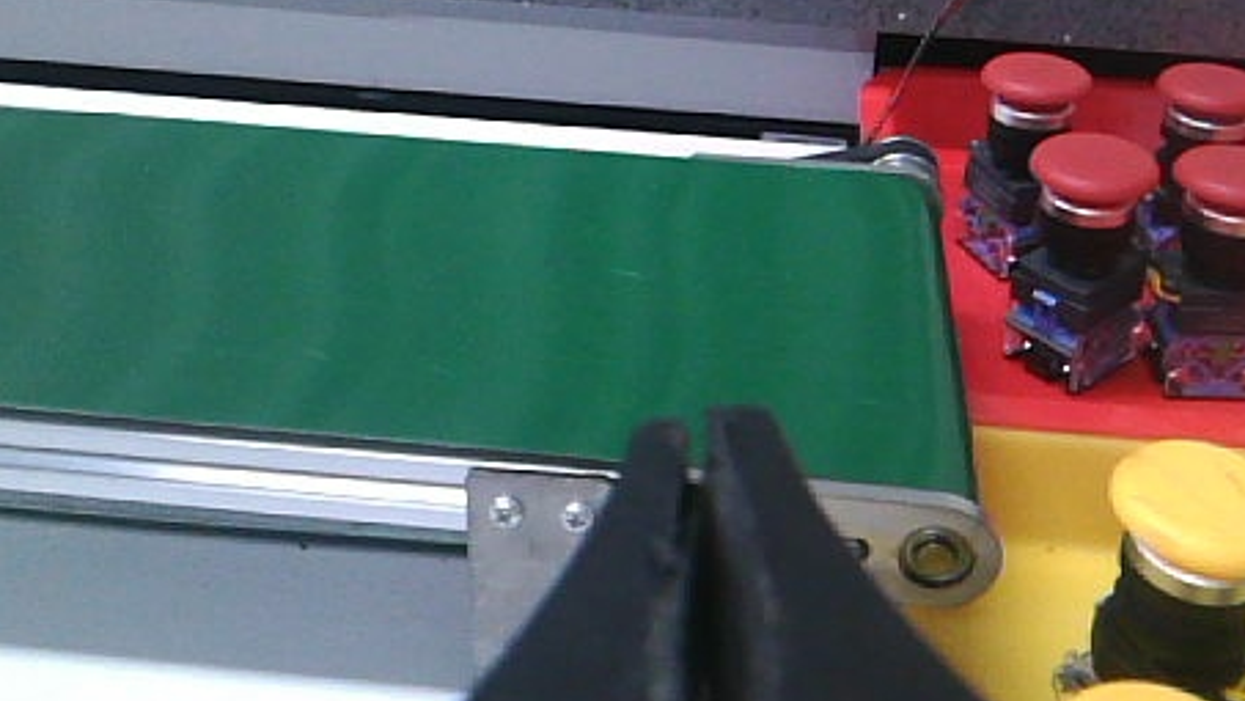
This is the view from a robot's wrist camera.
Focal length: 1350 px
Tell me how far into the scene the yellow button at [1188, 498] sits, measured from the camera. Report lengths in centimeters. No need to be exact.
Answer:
28 centimeters
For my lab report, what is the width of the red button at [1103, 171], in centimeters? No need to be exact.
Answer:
4 centimeters
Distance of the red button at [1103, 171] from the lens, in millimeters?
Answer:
407 millimeters
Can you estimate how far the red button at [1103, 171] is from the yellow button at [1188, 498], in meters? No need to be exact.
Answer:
0.15 meters
